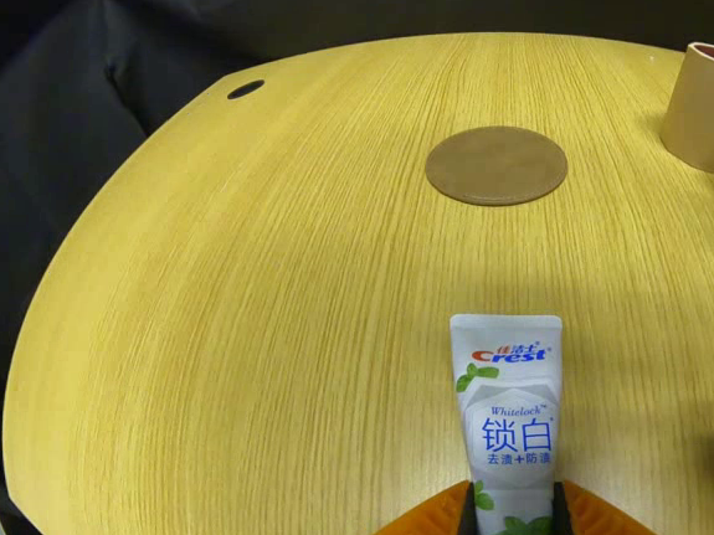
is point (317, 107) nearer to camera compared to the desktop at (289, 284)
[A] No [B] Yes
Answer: A
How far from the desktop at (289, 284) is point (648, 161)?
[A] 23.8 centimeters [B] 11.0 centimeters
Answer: A
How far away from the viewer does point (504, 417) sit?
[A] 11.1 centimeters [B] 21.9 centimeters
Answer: A
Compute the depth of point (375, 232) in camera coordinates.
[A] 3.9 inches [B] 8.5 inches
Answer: B
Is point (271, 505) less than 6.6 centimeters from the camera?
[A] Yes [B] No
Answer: B
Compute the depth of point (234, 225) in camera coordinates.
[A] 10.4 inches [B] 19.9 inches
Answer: A
